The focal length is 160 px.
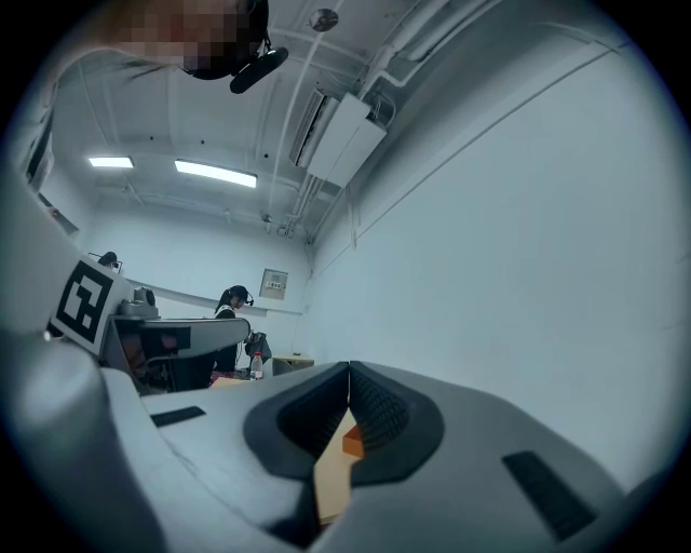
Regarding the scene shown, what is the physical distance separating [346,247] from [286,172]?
1.56 meters

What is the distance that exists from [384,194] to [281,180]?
66.49 inches

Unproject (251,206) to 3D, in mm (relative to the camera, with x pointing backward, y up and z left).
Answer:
(-2639, 1339, 1831)

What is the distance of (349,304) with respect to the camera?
5.399ft

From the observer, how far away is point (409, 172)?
1210 mm

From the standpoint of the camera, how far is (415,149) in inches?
46.21

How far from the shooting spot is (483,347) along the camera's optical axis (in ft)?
1.72

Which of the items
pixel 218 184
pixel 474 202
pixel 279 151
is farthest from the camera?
pixel 218 184

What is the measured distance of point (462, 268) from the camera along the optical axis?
68.9cm

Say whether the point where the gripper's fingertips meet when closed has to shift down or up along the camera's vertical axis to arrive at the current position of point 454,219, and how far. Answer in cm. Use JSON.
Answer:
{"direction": "up", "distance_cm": 37.0}

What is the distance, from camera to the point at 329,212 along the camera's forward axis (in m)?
2.64

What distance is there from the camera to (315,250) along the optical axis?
341.3cm

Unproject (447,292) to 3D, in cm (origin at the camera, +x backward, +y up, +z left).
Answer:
(-74.3, -6.9, -49.2)

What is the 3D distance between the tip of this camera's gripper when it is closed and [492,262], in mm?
776

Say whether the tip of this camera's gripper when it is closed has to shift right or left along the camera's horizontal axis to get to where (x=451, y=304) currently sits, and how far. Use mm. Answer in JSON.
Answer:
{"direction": "right", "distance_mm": 503}

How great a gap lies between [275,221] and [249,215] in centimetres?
49.6

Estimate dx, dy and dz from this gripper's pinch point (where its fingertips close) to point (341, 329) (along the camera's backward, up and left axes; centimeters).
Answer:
(-156.7, -49.1, 7.0)

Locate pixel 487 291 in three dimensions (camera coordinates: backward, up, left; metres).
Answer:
(-0.563, -0.053, -0.581)

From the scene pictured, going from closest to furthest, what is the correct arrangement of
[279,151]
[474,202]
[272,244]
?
[474,202] → [279,151] → [272,244]

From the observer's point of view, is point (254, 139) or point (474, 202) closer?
point (474, 202)

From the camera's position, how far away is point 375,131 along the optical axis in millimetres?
1237

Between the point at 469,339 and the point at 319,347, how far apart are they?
1.97 m

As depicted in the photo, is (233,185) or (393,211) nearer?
(393,211)

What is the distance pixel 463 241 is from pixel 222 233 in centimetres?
372.2

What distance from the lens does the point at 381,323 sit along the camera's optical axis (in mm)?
1145

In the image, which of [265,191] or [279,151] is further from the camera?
[265,191]

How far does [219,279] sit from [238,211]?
1289 mm
